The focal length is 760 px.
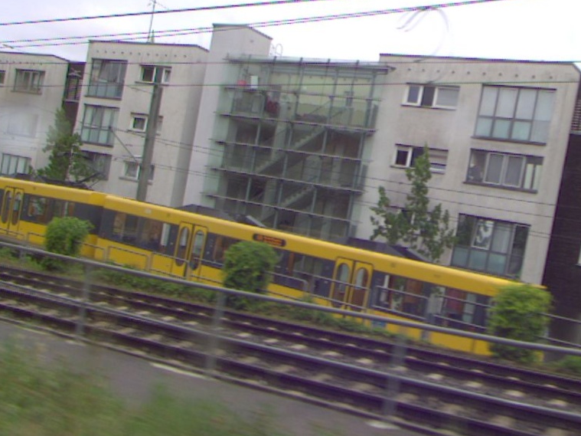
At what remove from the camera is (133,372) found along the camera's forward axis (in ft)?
24.7

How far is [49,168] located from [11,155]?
10.8 metres

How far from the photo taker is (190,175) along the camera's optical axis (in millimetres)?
41291

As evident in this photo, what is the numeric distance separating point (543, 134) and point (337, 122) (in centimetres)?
1256

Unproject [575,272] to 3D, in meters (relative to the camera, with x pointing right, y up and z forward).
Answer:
(11.69, -2.10, 29.80)

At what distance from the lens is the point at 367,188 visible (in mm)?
35101

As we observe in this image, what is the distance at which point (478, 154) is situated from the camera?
32.8m

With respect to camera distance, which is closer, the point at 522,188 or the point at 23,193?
the point at 522,188

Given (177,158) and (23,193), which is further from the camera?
(177,158)

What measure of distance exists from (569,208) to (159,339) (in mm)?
22855

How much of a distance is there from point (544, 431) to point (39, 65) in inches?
1917

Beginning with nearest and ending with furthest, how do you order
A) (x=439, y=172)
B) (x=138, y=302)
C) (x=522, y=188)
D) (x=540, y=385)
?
(x=540, y=385) → (x=138, y=302) → (x=522, y=188) → (x=439, y=172)

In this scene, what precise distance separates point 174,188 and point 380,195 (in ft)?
43.9

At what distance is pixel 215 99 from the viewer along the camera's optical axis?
134 ft

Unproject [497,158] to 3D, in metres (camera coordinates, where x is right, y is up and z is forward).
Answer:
(8.81, 2.42, 31.46)

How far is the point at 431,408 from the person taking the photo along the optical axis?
8.91 meters

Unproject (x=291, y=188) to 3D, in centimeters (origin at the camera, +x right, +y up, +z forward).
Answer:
(15, 150, 4142)

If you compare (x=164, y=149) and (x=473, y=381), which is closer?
(x=473, y=381)

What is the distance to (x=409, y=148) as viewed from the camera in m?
34.1

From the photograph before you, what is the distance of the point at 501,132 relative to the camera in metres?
31.5

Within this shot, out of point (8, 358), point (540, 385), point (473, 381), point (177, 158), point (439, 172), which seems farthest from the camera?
point (177, 158)

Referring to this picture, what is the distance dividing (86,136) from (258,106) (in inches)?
551

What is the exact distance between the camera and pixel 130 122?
45807 mm
